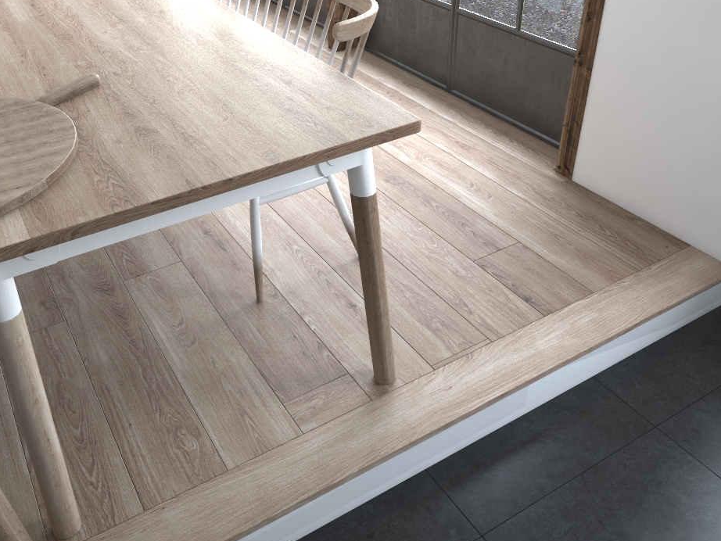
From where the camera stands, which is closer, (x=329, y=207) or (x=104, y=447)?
(x=104, y=447)

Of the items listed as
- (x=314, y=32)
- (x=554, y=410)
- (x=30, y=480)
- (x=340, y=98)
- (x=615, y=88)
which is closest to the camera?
(x=340, y=98)

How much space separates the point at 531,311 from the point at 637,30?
972 millimetres

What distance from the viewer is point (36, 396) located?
1.29 m

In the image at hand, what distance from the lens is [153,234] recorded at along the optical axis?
242cm

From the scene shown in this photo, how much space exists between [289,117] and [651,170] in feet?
4.80

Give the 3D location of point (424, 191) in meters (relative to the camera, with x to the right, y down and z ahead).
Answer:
(0.24, -0.30, 2.62)

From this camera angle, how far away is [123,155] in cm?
129

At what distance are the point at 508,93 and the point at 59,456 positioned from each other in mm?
2353

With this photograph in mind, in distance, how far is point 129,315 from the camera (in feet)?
6.79

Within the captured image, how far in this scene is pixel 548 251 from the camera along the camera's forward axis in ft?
7.57

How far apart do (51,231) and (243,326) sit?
0.98m

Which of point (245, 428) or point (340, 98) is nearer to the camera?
point (340, 98)

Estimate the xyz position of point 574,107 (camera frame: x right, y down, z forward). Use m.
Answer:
(0.78, -0.60, 2.53)

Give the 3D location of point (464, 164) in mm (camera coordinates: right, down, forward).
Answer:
(416, -428, 2789)

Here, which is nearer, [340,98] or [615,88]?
[340,98]

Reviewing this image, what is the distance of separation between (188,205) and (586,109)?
1723 millimetres

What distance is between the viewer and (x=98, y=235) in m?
1.21

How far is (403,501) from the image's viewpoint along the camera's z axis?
1.72 meters

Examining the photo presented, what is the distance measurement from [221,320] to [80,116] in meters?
0.80

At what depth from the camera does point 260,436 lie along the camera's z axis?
1704 millimetres

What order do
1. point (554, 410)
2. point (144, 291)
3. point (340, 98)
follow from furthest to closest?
point (144, 291) > point (554, 410) > point (340, 98)

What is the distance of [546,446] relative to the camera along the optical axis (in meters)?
1.85
